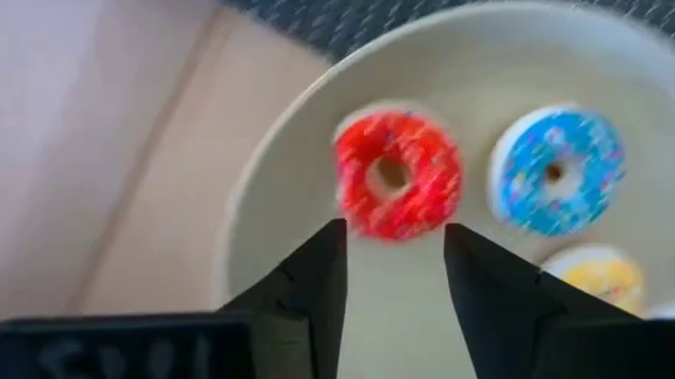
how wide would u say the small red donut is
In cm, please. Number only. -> 4.2
